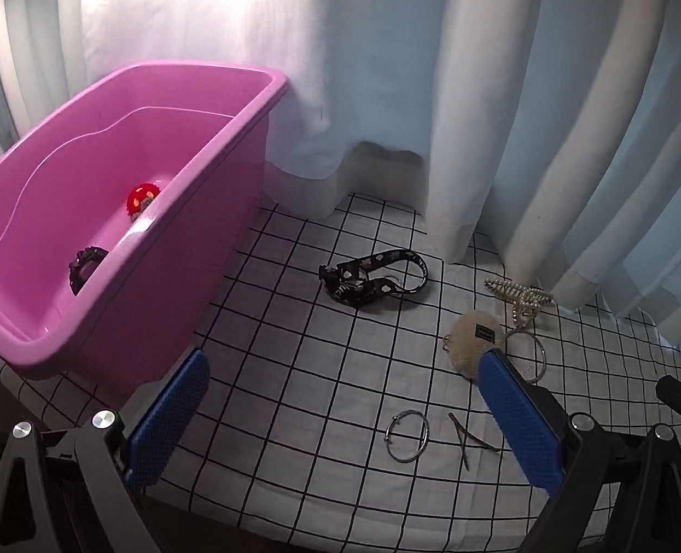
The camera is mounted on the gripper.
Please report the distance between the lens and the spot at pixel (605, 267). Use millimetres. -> 329 mm
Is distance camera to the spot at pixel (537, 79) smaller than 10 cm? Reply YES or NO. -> NO
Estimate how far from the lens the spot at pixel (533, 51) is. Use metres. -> 0.270 m
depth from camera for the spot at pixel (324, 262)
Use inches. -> 15.9 in
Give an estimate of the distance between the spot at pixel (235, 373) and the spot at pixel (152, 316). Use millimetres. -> 115 mm
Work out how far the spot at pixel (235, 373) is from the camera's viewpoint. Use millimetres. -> 310 mm
